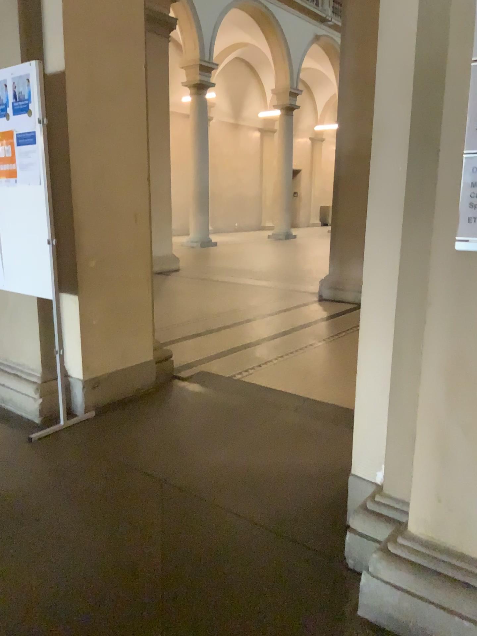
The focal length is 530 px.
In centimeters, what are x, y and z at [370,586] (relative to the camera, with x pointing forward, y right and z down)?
(163, 41, 85)

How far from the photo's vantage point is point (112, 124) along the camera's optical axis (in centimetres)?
307

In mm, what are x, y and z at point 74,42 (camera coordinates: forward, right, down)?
(2809, -863, -1424)

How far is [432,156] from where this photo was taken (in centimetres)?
154

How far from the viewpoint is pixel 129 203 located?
10.7 ft

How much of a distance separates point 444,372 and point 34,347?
2.50m

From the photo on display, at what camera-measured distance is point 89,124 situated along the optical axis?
2961 millimetres

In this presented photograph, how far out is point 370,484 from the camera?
6.56 feet

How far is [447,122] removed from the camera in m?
1.37

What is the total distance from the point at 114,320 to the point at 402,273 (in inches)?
79.3

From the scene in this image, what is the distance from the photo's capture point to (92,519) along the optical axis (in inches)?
84.4

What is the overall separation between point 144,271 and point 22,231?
30.0 inches

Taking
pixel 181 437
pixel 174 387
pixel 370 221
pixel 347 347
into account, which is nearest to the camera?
pixel 370 221

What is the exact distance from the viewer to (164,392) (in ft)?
11.8

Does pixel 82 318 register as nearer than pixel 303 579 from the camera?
No

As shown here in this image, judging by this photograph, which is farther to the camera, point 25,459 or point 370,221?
point 25,459

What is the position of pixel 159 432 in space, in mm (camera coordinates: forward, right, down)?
(2975, -440, 681)

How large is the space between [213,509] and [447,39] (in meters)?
1.87

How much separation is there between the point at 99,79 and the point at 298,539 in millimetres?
2568

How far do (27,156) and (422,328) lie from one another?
7.80 feet

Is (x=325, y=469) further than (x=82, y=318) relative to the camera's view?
No

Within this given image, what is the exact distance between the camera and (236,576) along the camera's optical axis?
183 cm

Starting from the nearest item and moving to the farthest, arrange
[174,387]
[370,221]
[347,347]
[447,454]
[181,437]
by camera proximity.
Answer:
[447,454]
[370,221]
[181,437]
[174,387]
[347,347]
